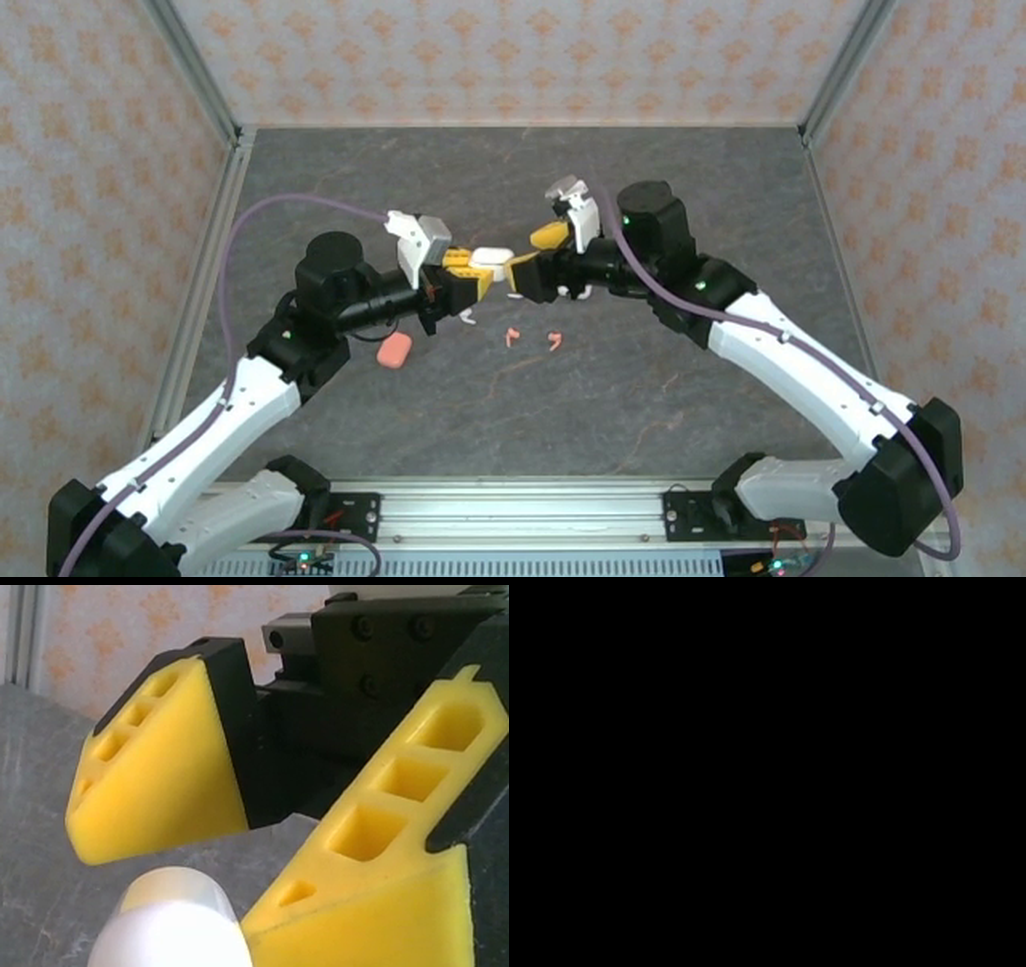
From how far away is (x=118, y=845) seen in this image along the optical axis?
160mm

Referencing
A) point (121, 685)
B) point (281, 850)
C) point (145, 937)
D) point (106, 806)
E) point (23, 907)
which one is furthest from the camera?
point (121, 685)

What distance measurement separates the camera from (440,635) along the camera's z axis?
0.460 feet

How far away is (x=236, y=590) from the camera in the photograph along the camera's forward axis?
742 millimetres

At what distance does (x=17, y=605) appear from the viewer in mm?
816

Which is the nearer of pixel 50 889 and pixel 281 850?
pixel 50 889

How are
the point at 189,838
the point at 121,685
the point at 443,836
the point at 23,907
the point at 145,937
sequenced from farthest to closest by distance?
the point at 121,685 → the point at 23,907 → the point at 189,838 → the point at 443,836 → the point at 145,937

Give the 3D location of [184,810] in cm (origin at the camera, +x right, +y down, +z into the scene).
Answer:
(-2.1, 1.0, 17.4)

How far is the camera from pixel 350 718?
0.171 m

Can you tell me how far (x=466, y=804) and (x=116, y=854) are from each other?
98mm

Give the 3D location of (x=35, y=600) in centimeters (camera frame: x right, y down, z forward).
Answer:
(-30.5, -24.4, 82.0)

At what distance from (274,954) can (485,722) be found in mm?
51

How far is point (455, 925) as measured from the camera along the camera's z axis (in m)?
0.094

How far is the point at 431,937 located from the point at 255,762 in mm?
103

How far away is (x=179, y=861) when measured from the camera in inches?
23.44

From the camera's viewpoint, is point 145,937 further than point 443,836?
No

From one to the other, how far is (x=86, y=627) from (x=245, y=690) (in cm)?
70.9

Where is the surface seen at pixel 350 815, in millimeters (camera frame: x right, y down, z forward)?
(16, 7, 105)

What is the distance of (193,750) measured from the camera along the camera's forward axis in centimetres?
17.2

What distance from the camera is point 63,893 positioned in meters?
0.504

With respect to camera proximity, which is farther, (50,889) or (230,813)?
(50,889)

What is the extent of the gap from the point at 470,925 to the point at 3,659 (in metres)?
0.874
